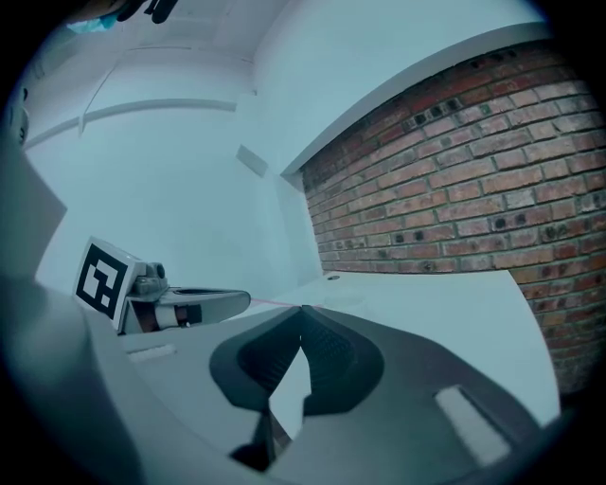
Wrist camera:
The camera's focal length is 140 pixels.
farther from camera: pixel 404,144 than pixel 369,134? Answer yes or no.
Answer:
No
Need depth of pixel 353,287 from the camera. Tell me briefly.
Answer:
About 54.7 cm.
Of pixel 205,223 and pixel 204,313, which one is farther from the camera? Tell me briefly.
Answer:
I'd go with pixel 205,223.
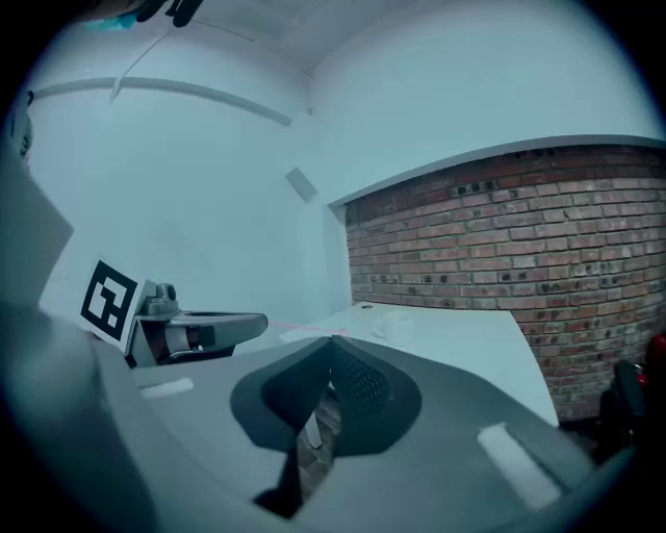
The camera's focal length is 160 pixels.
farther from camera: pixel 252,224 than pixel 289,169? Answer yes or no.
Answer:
No
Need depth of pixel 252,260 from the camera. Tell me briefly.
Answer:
About 80.8 cm.
